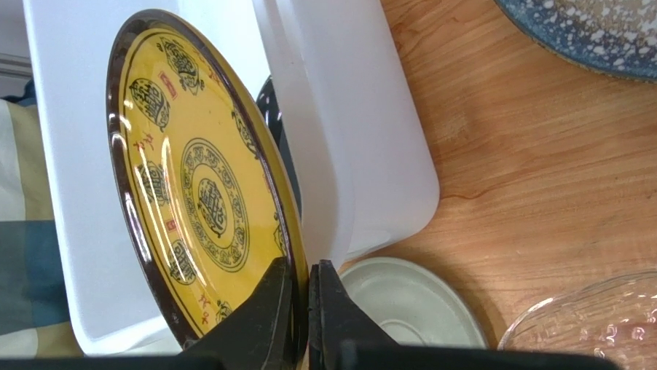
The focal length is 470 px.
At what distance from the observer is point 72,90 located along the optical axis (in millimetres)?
435

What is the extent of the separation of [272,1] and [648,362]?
0.248 meters

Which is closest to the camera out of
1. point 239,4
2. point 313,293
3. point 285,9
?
point 313,293

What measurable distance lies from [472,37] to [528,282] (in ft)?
0.493

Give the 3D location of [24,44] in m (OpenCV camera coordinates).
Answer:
(-0.549, -0.253, 0.824)

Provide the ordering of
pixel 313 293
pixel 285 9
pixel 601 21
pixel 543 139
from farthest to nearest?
1. pixel 543 139
2. pixel 601 21
3. pixel 285 9
4. pixel 313 293

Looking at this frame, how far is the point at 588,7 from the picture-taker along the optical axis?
246 mm

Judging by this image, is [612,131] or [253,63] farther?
[253,63]

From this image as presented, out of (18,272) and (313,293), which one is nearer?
(313,293)

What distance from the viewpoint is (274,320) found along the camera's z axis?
92 mm

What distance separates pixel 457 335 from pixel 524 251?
0.229ft

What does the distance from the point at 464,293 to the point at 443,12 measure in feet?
0.588

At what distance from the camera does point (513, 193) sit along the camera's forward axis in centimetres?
28.0

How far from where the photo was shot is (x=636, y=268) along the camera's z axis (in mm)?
238

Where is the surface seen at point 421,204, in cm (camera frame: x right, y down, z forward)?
(5.5, 1.2, 28.6)

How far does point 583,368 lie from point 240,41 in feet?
1.489

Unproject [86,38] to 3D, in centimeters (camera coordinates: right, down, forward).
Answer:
(-24.1, -14.6, 46.0)

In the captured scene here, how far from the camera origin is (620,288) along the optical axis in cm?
24.3

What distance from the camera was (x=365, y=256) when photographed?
0.350 meters

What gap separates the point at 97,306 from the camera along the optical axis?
37.0cm

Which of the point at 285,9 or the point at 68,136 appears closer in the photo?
the point at 285,9

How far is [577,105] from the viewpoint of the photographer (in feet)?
0.848

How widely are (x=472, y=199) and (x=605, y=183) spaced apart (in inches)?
2.85
